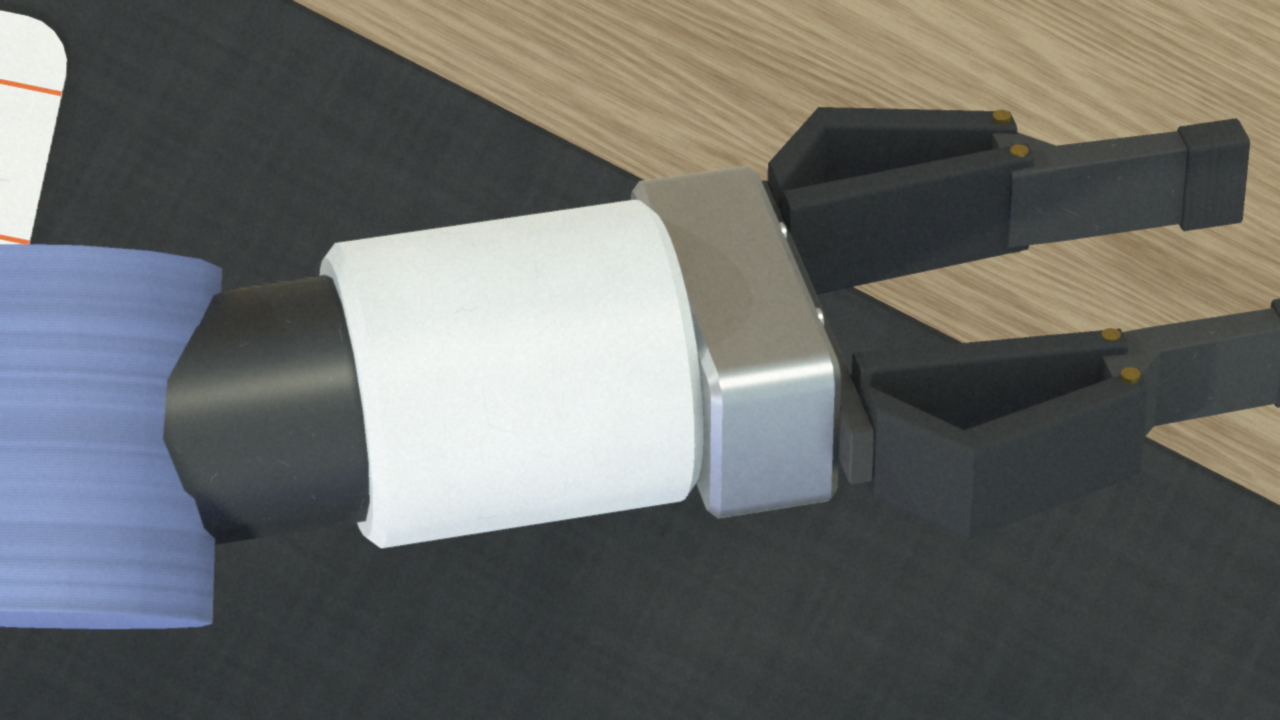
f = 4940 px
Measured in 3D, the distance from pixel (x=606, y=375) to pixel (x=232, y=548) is 0.27 m.
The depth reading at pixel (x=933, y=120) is 1.23 m.
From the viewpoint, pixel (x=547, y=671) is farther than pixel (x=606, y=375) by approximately 0.24 m.
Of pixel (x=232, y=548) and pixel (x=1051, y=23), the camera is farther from pixel (x=1051, y=23).
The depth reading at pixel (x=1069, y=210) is 1.23 m.
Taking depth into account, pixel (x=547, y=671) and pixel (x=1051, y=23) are 0.90 m apart.
